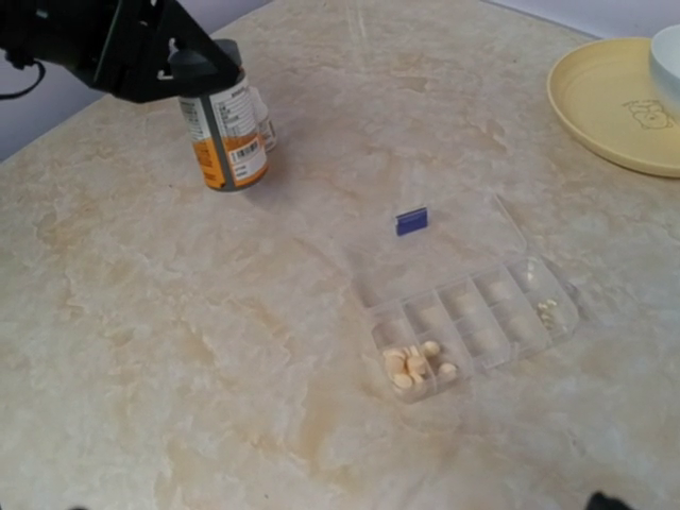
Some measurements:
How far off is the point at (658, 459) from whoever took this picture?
The camera is 270 mm from the point at (658, 459).
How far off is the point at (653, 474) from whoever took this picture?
The camera is 266 mm from the point at (653, 474).
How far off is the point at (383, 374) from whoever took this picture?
The camera is 342 mm from the point at (383, 374).
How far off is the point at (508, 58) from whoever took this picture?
The camera is 543 mm from the point at (508, 58).
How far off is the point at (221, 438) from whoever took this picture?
The camera is 334 mm from the point at (221, 438).
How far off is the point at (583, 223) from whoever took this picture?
The camera is 387 mm from the point at (583, 223).
